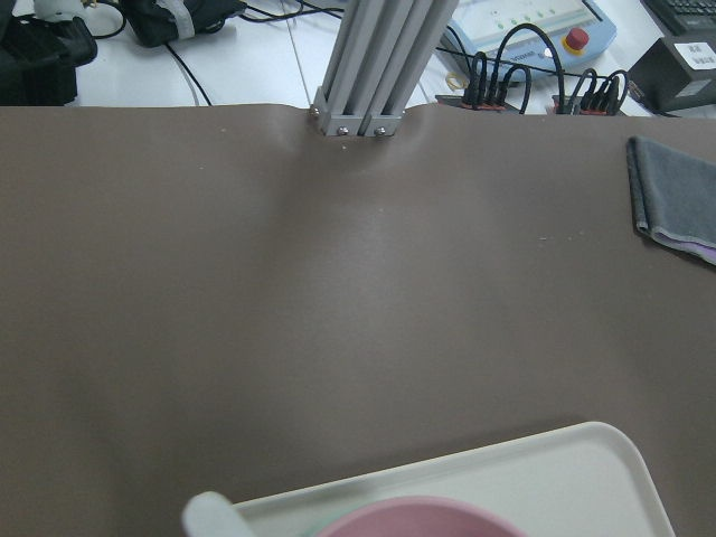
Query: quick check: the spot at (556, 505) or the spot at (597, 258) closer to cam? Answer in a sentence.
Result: The spot at (556, 505) is nearer the lens.
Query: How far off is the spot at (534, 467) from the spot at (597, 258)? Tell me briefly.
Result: About 19.8 cm.
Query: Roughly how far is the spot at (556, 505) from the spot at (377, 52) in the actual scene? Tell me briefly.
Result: Looks like 32.3 cm.
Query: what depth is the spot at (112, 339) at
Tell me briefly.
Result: Depth: 30.5 cm.
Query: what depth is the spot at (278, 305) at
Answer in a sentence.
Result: The spot at (278, 305) sits about 34.5 cm away.
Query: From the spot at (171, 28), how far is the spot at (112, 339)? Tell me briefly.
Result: Looks like 37.1 cm.
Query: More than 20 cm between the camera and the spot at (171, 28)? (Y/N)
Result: Y.
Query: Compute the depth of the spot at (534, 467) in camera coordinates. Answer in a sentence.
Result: It's roughly 34.5 cm from the lens.
